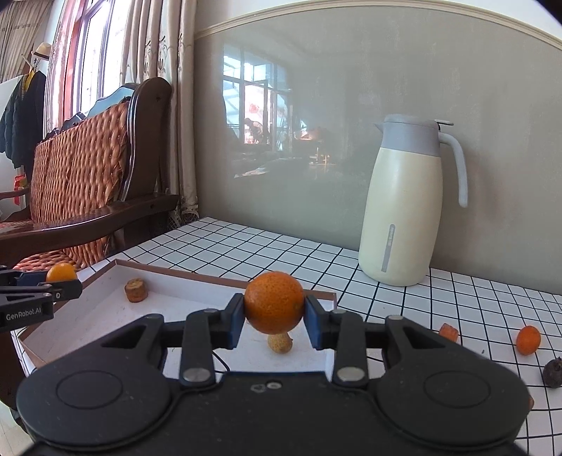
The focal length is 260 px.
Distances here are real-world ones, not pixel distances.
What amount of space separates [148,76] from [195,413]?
0.866 m

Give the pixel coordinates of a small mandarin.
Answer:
[528, 340]

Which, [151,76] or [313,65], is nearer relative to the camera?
[313,65]

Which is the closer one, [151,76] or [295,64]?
[295,64]

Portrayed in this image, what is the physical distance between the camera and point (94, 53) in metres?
1.252

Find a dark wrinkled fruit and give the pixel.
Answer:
(553, 372)

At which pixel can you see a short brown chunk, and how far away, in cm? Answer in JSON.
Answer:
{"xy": [136, 289], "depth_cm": 33.8}

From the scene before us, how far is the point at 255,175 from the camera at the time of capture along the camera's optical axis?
25.63 inches

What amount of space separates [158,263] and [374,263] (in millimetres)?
389

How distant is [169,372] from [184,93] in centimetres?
68.4

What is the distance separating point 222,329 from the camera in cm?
9.1

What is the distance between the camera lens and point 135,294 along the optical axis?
1.107ft

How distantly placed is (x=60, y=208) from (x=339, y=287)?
1.142 m

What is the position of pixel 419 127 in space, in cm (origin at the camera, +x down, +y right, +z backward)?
(-16.7, 21.6, -32.3)

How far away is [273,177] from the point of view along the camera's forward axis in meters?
0.629

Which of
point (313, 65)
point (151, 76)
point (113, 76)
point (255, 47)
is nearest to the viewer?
point (313, 65)

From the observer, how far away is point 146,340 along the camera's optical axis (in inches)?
2.75

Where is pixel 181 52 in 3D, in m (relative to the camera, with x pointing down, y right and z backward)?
(-0.529, -0.263, -0.571)

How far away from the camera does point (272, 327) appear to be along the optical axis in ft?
0.392

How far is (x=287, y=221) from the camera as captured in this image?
64.4 centimetres

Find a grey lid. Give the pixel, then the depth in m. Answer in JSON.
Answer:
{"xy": [411, 120], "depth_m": 0.325}
